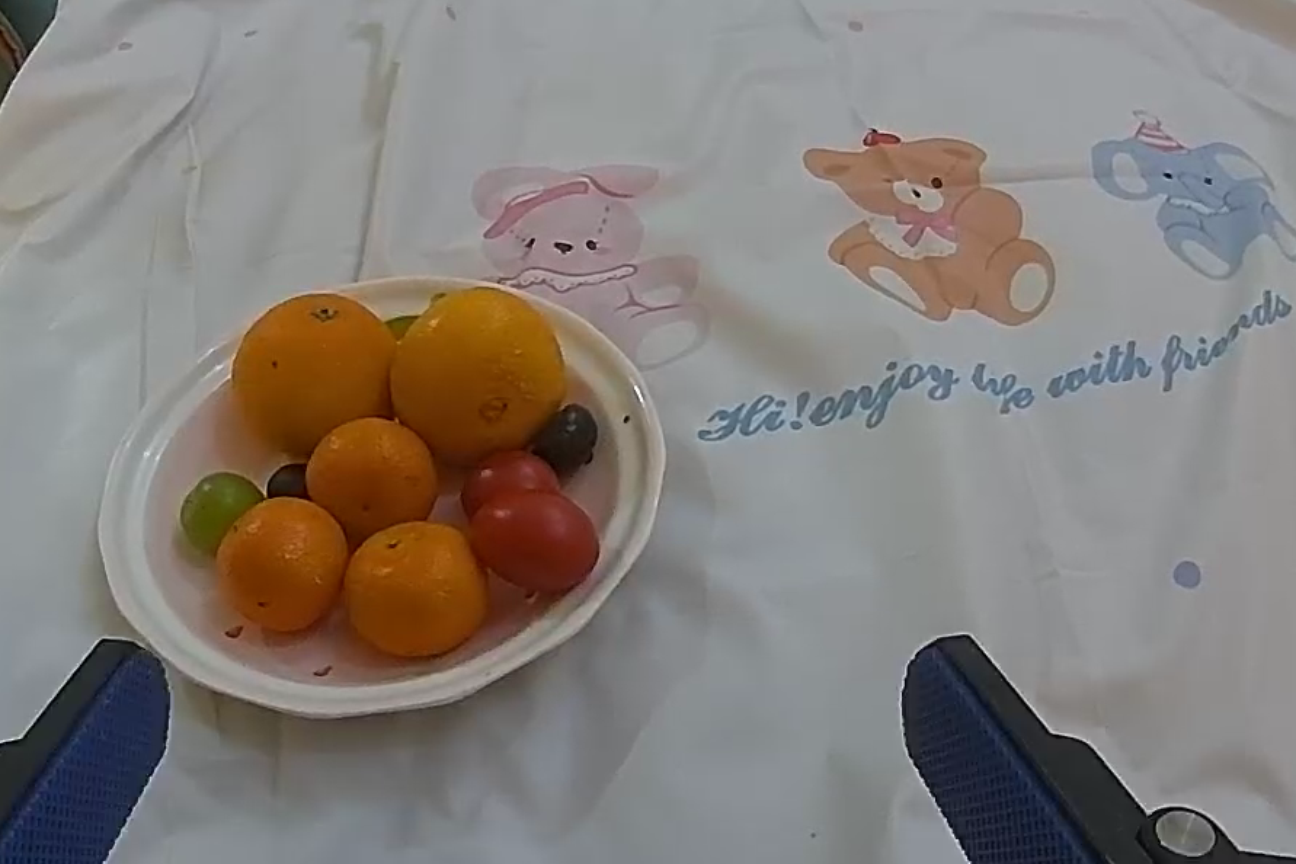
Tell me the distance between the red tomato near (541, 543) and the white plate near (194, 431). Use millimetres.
It's about 155 millimetres.

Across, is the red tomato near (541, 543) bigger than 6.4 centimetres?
No

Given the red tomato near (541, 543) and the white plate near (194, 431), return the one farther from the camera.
The white plate is further.

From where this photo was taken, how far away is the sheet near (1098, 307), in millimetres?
Around 320 millimetres.

